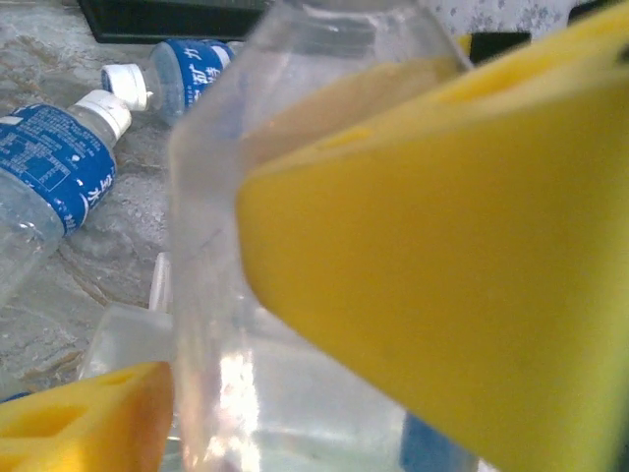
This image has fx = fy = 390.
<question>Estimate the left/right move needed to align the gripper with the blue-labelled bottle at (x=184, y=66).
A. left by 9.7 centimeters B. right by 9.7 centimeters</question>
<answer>A</answer>
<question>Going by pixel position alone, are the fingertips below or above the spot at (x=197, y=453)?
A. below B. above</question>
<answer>B</answer>
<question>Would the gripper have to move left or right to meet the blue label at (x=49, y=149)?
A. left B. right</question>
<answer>A</answer>
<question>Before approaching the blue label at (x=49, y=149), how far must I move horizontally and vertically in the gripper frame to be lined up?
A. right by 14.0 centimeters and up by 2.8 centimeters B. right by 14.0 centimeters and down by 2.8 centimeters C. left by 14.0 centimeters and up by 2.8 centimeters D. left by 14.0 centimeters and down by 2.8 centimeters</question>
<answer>C</answer>
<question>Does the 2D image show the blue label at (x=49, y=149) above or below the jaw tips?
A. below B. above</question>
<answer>B</answer>
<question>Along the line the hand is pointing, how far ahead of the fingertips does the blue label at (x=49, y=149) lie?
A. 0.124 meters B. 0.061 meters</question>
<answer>A</answer>
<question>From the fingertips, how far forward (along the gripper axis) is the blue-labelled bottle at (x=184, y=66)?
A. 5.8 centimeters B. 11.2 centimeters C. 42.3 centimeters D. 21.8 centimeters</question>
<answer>D</answer>
